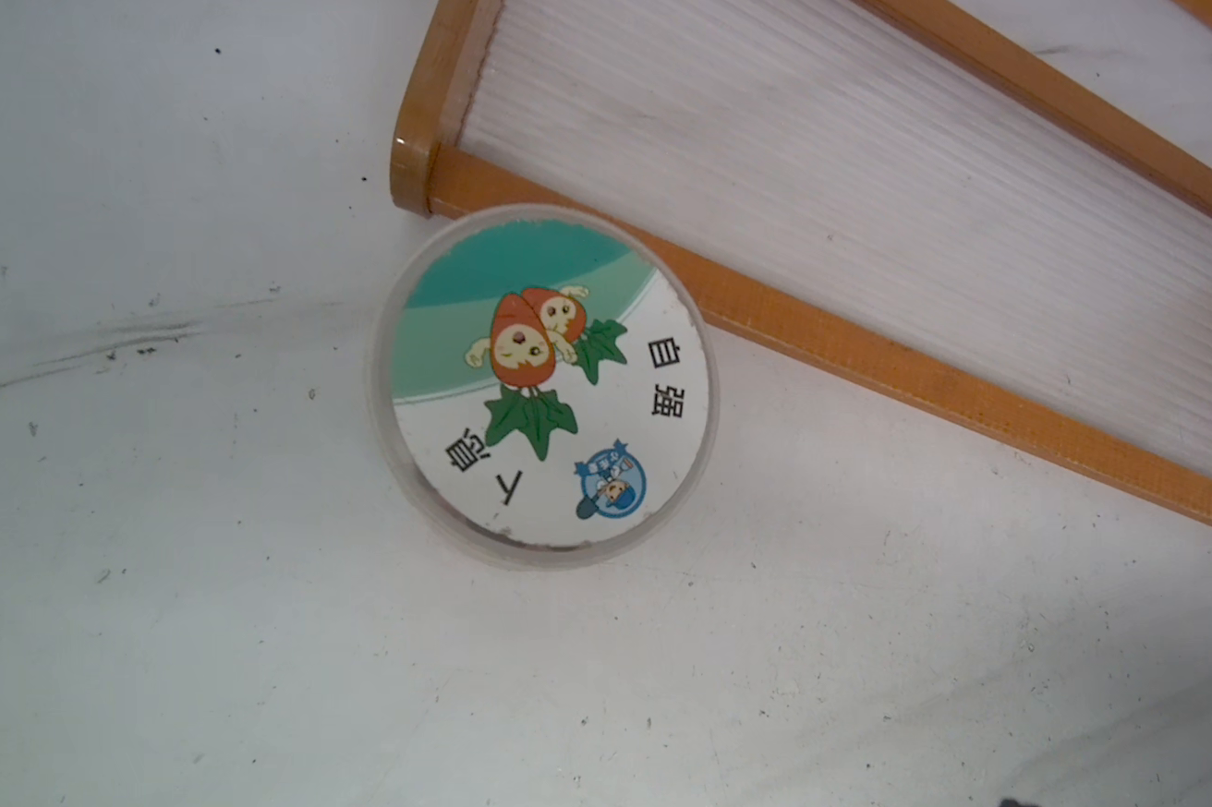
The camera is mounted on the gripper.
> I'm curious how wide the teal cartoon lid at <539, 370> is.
8.1 centimetres
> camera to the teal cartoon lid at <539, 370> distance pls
14.7 centimetres
